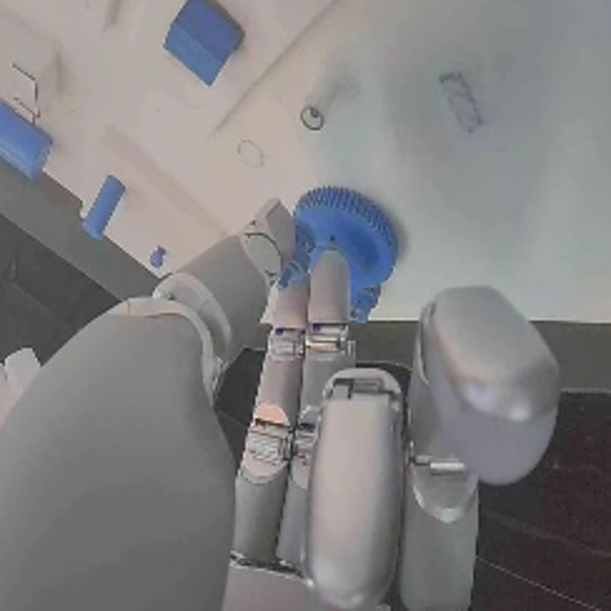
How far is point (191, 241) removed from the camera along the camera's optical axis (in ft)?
0.858

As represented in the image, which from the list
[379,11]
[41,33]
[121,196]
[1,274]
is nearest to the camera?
[379,11]

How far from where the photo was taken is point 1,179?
1.229 feet

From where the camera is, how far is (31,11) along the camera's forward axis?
0.388 feet

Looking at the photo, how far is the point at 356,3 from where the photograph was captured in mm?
97

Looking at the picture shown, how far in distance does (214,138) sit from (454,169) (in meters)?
0.114

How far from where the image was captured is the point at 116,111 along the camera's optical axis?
0.175 meters

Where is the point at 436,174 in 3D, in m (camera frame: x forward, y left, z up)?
(0.136, -0.055, 0.043)

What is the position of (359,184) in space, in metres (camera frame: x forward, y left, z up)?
(0.157, -0.026, 0.045)

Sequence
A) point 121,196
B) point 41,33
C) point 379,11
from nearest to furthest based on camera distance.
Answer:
point 379,11
point 41,33
point 121,196

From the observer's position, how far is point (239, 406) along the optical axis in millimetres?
1057

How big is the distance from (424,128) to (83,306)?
4.076ft

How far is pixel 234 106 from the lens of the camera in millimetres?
145

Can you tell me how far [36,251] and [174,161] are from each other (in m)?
1.132

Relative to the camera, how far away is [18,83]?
0.146m

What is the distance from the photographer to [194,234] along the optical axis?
25.2cm

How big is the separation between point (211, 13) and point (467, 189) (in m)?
0.109

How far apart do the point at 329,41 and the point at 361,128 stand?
3.2 centimetres

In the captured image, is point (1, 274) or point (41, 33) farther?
point (1, 274)

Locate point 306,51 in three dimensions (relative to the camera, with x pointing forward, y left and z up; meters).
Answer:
(0.116, -0.004, 0.075)

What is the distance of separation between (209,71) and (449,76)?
3.20 inches

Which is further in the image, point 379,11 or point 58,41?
point 58,41

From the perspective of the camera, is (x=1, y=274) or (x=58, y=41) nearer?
(x=58, y=41)
